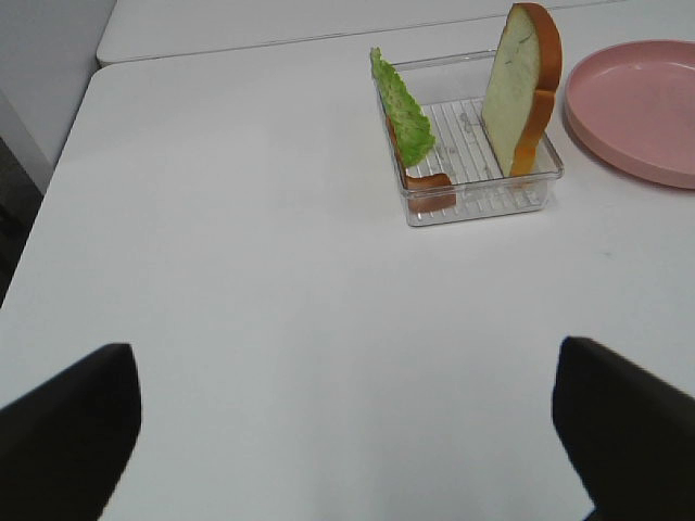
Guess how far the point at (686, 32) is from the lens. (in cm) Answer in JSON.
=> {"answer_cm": 63.9}
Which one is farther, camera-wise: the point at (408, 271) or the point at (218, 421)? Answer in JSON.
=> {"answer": "point at (408, 271)"}
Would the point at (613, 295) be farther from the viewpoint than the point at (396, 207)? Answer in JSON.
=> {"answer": false}
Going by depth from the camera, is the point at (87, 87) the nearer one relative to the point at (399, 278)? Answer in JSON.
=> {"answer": false}
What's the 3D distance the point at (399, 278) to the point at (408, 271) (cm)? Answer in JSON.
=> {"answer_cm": 1.0}
